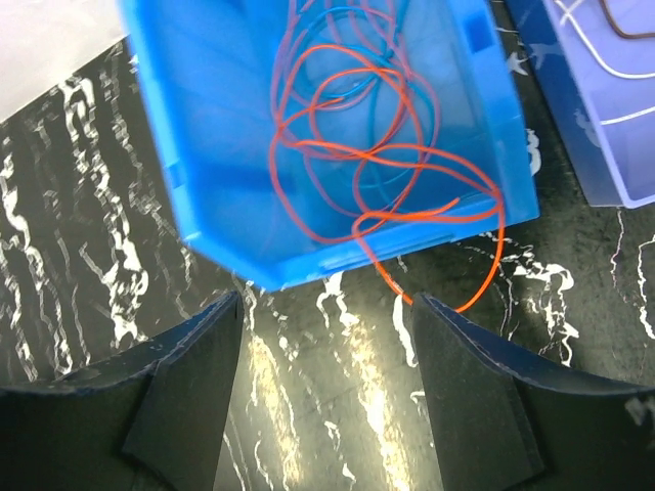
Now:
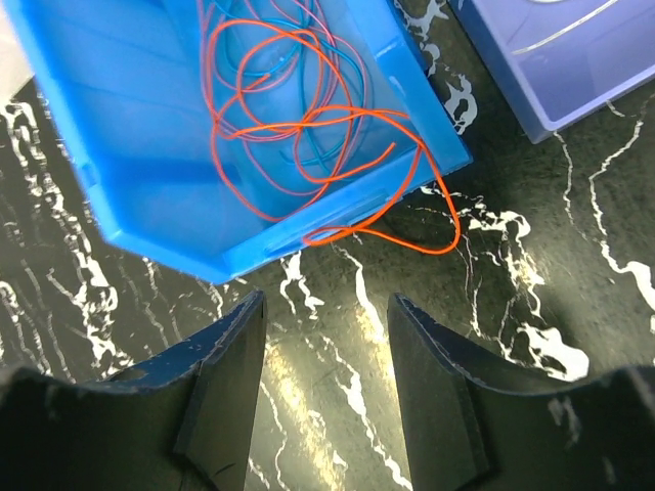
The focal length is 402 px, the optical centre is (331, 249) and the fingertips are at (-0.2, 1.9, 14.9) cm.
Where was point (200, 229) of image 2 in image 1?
[260, 237]
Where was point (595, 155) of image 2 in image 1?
[647, 226]
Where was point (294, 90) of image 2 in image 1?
[363, 115]
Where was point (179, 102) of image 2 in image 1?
[251, 109]
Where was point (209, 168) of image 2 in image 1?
[266, 175]
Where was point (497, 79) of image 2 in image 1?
[567, 140]
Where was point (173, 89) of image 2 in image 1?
[247, 95]
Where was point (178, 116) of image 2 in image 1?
[249, 122]
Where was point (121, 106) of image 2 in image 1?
[206, 110]
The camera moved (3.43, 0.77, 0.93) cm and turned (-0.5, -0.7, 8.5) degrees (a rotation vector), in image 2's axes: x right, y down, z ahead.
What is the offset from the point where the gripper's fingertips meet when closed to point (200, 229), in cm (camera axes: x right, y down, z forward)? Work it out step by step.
In image 1: (260, 237)
Lens distortion: small
Corrected for the turn = (260, 237) rotated by (0.5, 0.7, -8.5) degrees = (264, 244)
Disparity in x = 264 - 200 = 64 px
Pixels from centre = 264 - 331 = -67 px
Depth = (focal length * move right - pixels from centre * move ahead) / disparity = (402 * 3.43 - (-67) * 0.93) / 64 = (1378.86 - (-62.31)) / 64 = 1441.17 / 64 = 22.5 cm
Right of the camera = (x - centre x) * depth / focal length = (200 - 331) * 22.5 / 402 = -7.3 cm
Down from the camera = (y - centre y) * depth / focal length = (229 - 249) * 22.5 / 402 = -1.1 cm
From the fingertips = (right, down, depth) - fingertips = (-7.3, -1.1, 22.5) - (-0.2, 1.9, 14.9) = (-7.1, -3.0, 7.6) cm
Between the fingers? no
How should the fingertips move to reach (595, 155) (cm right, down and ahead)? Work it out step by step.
In image 1: (647, 226)
Lens distortion: small
Corrected for the turn = (647, 226) rotated by (0.5, 0.7, -8.5) degrees = (648, 175)
Disparity in x = 648 - 595 = 53 px
Pixels from centre = 648 - 331 = 317 px
Depth = (focal length * move right - pixels from centre * move ahead) / disparity = (402 * 3.43 - 317 * 0.93) / 53 = (1378.86 - 294.81) / 53 = 1084.05 / 53 = 20.5 cm
Right of the camera ~ 13.7 cm
Down from the camera ~ -4.8 cm
From the fingertips = (right, down, depth) - fingertips = (13.7, -4.8, 20.5) - (-0.2, 1.9, 14.9) = (13.9, -6.7, 5.6) cm
Between the fingers? no
